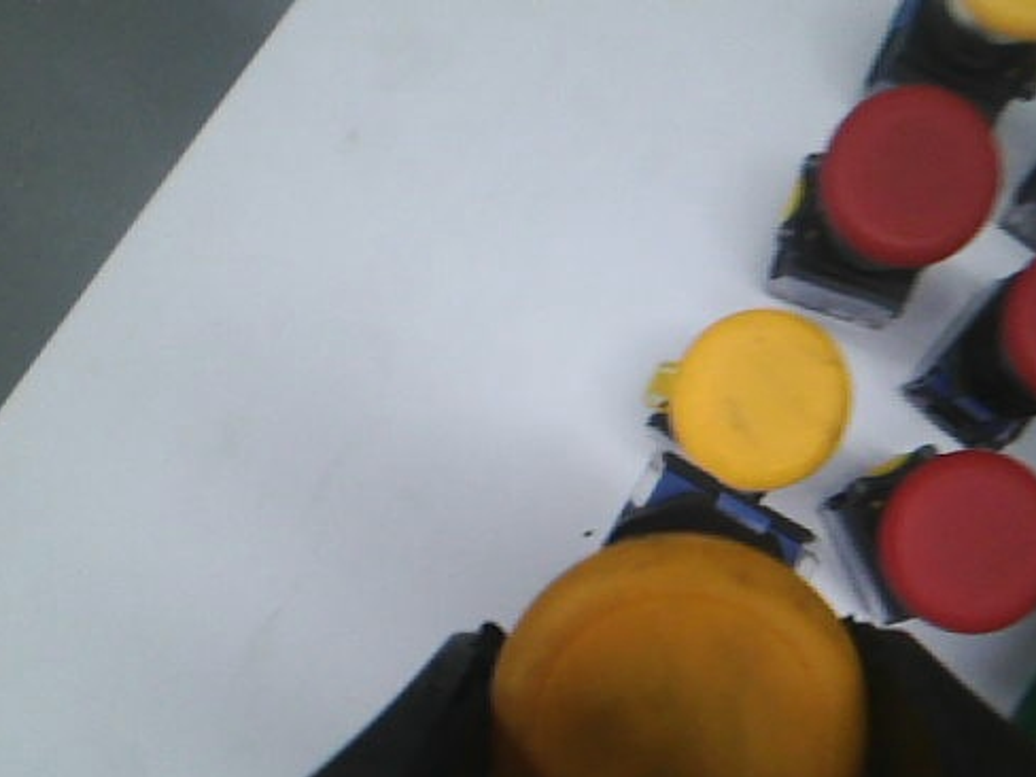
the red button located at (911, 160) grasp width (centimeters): 3.7
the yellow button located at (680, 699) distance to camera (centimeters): 10.6
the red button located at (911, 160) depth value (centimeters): 22.4
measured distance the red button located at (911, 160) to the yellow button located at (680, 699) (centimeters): 15.7
